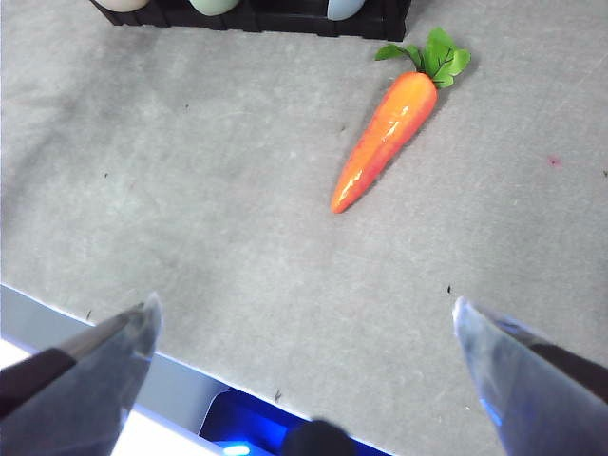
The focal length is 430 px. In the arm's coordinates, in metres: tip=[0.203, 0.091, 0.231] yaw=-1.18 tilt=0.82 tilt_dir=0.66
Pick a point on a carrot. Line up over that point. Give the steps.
Carrot: pixel (410, 99)
Spot straight below the gripper: (388, 373)
Offset right in the image ≈ 0.037 m
Offset up in the image ≈ 0.216 m
Image right, in the arm's axes = (cos(yaw), sin(yaw)) = (cos(-1.18), sin(-1.18)) = (0.381, -0.925)
Image up, in the arm's axes = (-sin(yaw), cos(yaw)) = (0.925, 0.381)
Move = offset right × image right + offset up × image up = 0.037 × (0.381, -0.925) + 0.216 × (0.925, 0.381) = (0.214, 0.048) m
New position = tip + move = (0.203, 0.091) + (0.214, 0.048) = (0.417, 0.139) m
Distance to move = √(0.214² + 0.048²) = 0.219 m
Already lined up (within 0.02 m)? 0.219 ≥ 0.02, so no
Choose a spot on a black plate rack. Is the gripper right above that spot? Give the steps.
Black plate rack: pixel (381, 18)
Spot straight below the gripper: (388, 373)
Offset right in the image ≈ 0.017 m
Offset up in the image ≈ 0.321 m
Image right, in the arm's axes = (cos(yaw), sin(yaw)) = (cos(-1.18), sin(-1.18)) = (0.381, -0.925)
Image up, in the arm's axes = (-sin(yaw), cos(yaw)) = (0.925, 0.381)
Move = offset right × image right + offset up × image up = 0.017 × (0.381, -0.925) + 0.321 × (0.925, 0.381) = (0.303, 0.107) m
New position = tip + move = (0.203, 0.091) + (0.303, 0.107) = (0.506, 0.198) m
Distance to move = √(0.303² + 0.107²) = 0.321 m
Lined up (within 0.02 m)? 0.321 ≥ 0.02, so no
